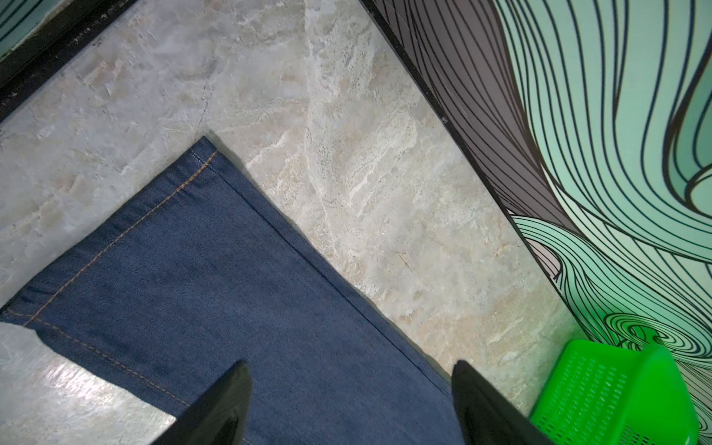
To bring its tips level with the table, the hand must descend 5.7 inches.
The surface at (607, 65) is 4.8 inches above the table.
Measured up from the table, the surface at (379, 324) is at 0.0 inches.
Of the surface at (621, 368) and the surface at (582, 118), the surface at (582, 118) is higher.
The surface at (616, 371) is 2.9 inches above the table.
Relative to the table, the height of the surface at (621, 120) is 4.7 inches.
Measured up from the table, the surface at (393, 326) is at 0.0 inches.
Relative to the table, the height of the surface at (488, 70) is 1.9 inches.
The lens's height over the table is 8.9 inches.
